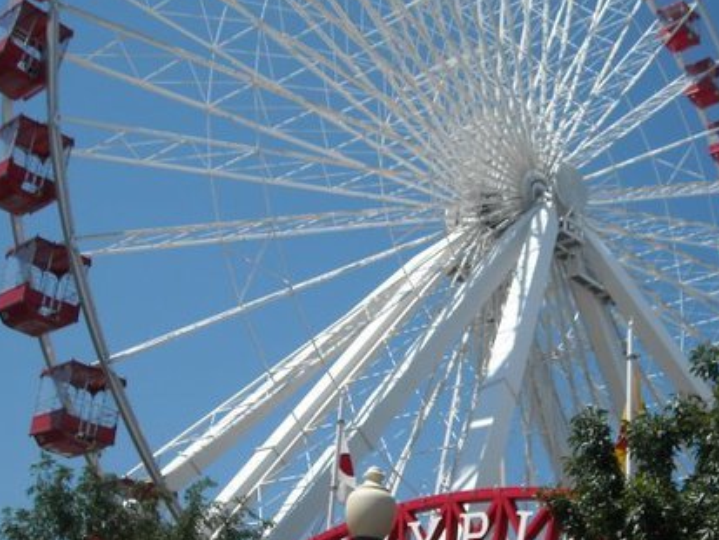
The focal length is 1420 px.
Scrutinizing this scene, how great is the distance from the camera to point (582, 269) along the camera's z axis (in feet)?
94.6

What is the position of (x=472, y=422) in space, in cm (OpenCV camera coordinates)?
(190, 256, 2389)

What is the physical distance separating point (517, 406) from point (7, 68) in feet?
36.8

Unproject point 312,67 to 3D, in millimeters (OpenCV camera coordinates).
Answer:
(-833, -3604, 25301)

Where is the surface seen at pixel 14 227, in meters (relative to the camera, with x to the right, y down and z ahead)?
(-6.28, -0.78, 26.42)

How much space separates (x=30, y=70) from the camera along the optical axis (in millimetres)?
25306

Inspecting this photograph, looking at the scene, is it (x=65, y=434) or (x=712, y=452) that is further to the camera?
(x=65, y=434)

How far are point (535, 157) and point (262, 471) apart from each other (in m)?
8.65

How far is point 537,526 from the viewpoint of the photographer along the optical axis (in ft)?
58.5

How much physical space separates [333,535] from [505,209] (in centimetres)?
1044

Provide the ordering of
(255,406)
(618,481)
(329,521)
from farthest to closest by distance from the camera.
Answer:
(255,406) > (329,521) > (618,481)

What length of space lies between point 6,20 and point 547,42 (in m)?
11.2

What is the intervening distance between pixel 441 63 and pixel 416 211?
297 cm

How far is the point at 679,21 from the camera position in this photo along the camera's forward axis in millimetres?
34424

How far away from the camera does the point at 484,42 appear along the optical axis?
27.7 metres

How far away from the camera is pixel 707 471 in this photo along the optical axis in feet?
51.0

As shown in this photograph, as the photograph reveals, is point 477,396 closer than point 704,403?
No

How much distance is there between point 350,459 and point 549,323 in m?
8.03

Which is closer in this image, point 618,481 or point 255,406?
point 618,481

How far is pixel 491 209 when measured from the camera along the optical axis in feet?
93.5

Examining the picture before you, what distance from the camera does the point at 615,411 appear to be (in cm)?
2790

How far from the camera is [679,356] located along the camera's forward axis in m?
28.7

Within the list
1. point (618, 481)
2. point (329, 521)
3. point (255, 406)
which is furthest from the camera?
point (255, 406)
